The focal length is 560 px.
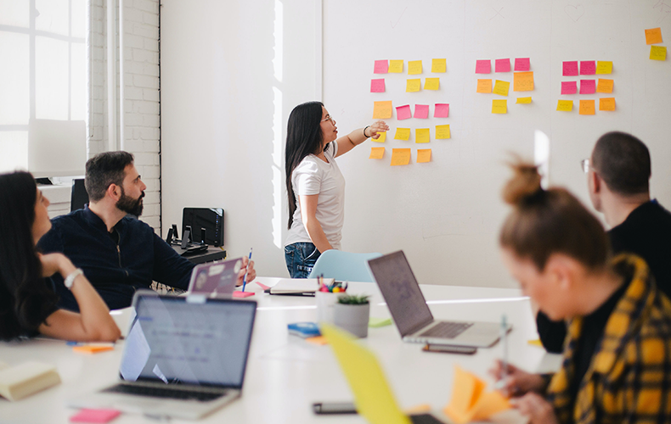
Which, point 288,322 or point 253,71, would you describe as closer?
point 288,322

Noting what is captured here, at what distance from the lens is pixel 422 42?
3.47 metres

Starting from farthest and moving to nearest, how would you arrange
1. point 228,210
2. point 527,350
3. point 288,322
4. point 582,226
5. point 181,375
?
point 228,210
point 288,322
point 527,350
point 181,375
point 582,226

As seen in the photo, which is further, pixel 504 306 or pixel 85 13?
pixel 85 13

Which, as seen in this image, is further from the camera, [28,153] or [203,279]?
[28,153]

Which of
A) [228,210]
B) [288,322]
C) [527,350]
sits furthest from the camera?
[228,210]

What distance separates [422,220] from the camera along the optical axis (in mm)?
3537

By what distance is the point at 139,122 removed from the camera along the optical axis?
4055mm

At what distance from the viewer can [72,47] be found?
364 centimetres

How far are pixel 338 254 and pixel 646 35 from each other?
210 centimetres

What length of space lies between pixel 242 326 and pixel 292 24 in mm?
2986

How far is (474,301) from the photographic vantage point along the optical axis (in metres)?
2.11

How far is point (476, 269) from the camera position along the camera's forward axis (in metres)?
3.45

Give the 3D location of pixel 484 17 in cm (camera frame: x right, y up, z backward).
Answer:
(88, 115, -333)

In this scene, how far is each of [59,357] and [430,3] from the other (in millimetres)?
2860

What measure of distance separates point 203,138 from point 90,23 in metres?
1.05

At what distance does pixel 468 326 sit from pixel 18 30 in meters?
3.05

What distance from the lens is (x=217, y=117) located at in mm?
4066

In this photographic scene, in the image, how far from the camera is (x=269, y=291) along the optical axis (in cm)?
229

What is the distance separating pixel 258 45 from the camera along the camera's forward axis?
3.89 metres

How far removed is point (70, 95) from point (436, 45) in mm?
2357

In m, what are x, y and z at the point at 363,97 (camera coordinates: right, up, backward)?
(0.18, 0.73, -3.60)

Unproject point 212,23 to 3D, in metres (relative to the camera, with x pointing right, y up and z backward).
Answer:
(-0.88, 1.35, -4.03)
